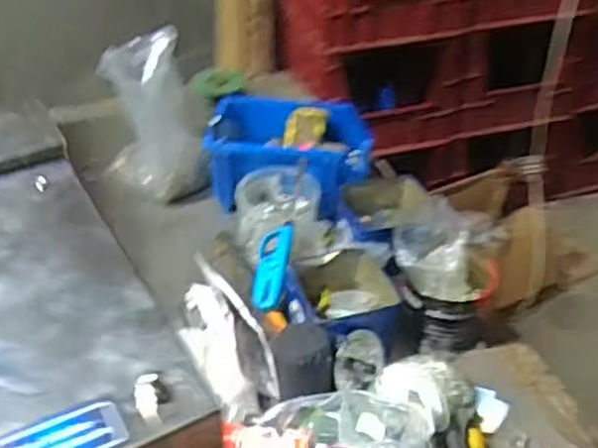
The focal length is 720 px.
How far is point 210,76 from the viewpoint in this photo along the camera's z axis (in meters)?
1.312

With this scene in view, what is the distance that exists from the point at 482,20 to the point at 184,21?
0.949 meters

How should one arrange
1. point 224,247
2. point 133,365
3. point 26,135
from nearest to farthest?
1. point 133,365
2. point 26,135
3. point 224,247

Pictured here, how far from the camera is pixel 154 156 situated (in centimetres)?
114.0

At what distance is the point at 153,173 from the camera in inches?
46.05

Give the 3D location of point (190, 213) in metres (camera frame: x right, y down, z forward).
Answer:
(-0.184, -0.018, 1.232)

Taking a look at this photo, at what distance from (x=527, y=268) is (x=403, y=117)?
1.861ft

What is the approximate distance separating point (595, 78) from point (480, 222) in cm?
60.4

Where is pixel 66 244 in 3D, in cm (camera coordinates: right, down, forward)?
(-11.3, 1.0, 35.1)

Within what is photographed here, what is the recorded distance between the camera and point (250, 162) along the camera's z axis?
3.673ft

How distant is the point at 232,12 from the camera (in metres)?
2.140

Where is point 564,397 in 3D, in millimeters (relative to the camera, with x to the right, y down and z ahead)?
(319, 209, 875)

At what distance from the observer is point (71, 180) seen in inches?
15.18

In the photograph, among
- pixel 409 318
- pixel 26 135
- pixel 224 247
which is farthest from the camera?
pixel 224 247

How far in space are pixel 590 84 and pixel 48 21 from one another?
5.574 feet

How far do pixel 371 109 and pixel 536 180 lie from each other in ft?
1.849

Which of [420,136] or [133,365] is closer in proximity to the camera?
[133,365]

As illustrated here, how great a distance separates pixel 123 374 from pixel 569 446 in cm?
67.6

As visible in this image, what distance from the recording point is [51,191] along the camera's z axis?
15.00 inches

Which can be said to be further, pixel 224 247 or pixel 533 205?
pixel 533 205

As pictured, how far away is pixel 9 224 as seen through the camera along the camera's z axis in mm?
359

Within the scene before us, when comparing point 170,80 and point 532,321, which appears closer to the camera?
point 170,80

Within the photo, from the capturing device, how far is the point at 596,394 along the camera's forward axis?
207.0 centimetres
